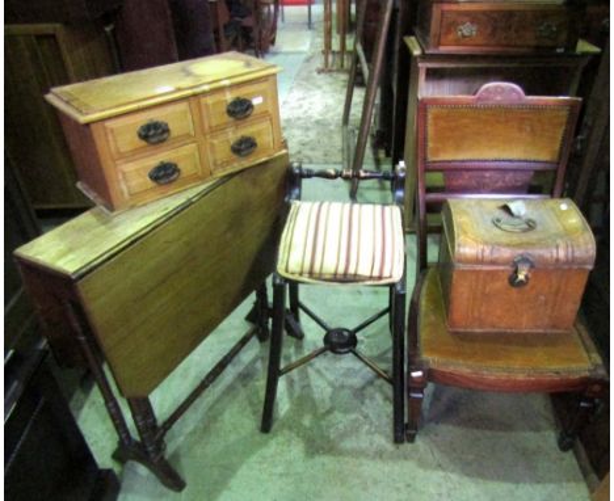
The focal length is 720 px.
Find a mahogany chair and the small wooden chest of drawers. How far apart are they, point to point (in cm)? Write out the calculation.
Mahogany chair: pixel (493, 169), depth ≈ 174.3 cm
Small wooden chest of drawers: pixel (169, 126), depth ≈ 147.1 cm
Offset across the image ≈ 73.4 cm
Depth offset = 174.3 - 147.1 = 27.2 cm
Straight-line distance = sqrt(offset across the image^2 + depth offset^2) = sqrt(73.4^2 + 27.2^2) = 78.3 cm
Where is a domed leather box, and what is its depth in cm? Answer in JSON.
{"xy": [513, 264], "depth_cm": 150.5}
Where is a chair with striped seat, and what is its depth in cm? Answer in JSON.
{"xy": [340, 264], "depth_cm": 152.2}
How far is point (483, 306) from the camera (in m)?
1.589
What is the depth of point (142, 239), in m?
1.430
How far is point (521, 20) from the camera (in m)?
2.073
